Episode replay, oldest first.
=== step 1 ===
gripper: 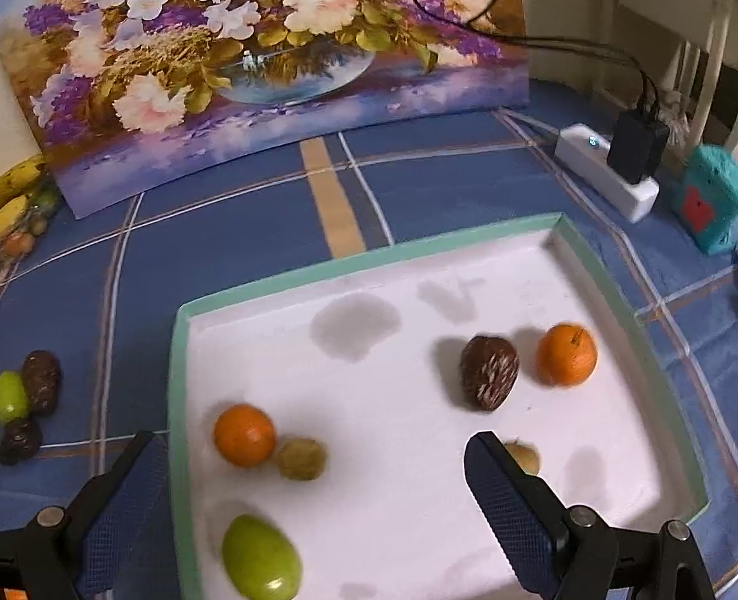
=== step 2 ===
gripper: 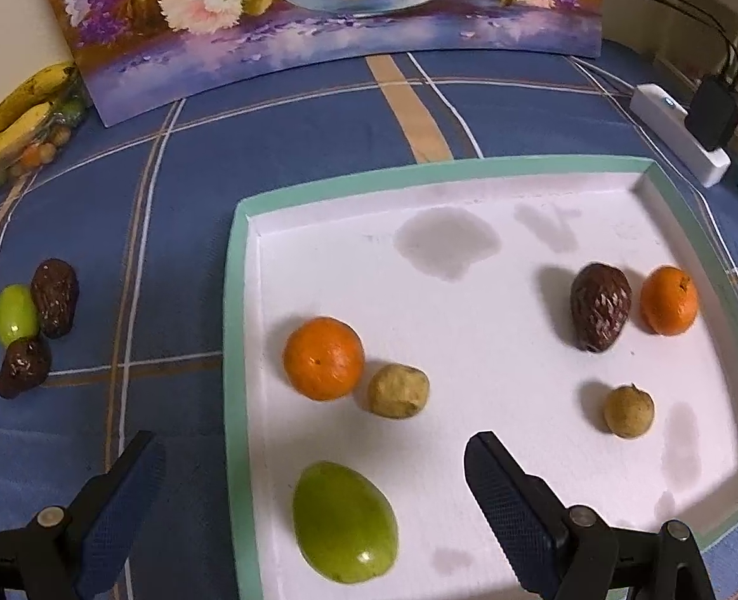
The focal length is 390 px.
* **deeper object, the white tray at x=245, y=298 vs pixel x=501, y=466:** the white tray at x=245, y=298
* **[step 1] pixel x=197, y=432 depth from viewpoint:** 22 centimetres
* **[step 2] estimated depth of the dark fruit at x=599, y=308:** 17 centimetres
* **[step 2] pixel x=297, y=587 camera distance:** 13 centimetres
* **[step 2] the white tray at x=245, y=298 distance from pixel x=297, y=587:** 14 centimetres
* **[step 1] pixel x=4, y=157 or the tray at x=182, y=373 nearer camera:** the tray at x=182, y=373
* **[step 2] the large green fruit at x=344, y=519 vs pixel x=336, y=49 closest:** the large green fruit at x=344, y=519
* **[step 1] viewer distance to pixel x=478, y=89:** 41 centimetres
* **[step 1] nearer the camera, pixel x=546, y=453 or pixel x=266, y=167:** pixel x=546, y=453
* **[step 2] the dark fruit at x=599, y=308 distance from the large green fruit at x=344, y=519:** 15 centimetres
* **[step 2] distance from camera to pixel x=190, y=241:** 23 centimetres
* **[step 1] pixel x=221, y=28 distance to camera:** 30 centimetres
